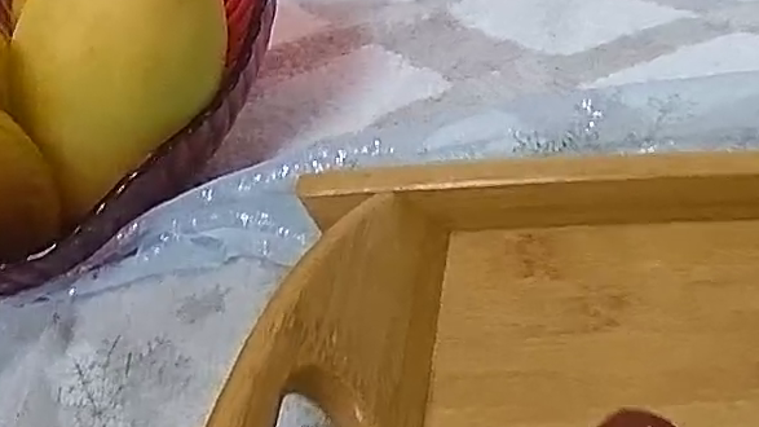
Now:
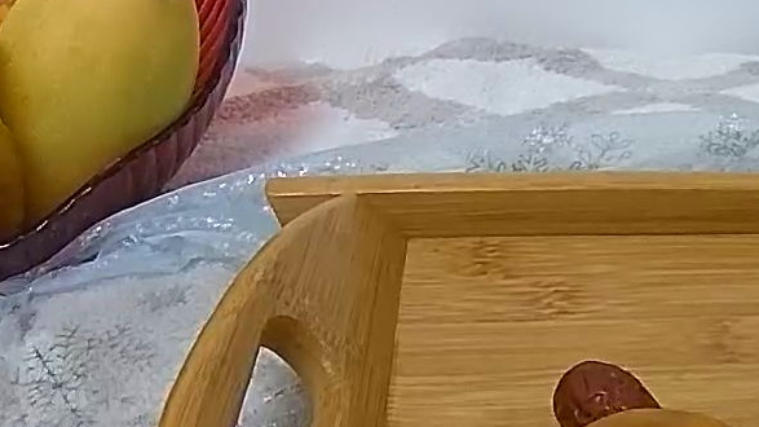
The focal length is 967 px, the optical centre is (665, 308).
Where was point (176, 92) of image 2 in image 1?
[202, 81]
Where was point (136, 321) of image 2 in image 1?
[175, 332]
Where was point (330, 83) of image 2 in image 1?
[384, 21]
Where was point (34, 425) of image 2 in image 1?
out of view
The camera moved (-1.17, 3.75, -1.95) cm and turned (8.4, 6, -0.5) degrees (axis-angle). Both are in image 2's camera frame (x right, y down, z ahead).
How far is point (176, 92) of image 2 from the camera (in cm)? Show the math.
Match in image 1: (202, 81)
Lens distortion: too large to triangulate
Estimated depth: about 29.2 cm
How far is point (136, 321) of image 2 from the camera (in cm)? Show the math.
Match in image 1: (175, 332)
Lens distortion: too large to triangulate
Estimated depth: about 25.2 cm
